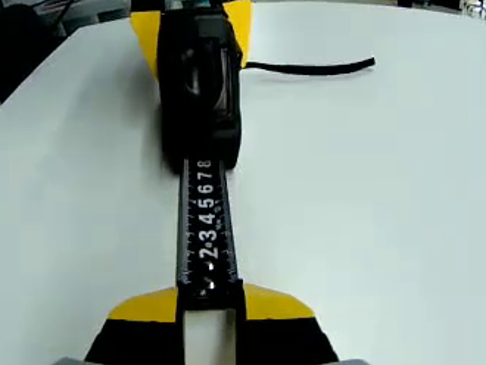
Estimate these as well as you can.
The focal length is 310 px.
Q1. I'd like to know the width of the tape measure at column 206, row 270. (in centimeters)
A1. 2.5 cm

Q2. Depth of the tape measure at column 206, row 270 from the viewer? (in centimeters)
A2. 12.5 cm

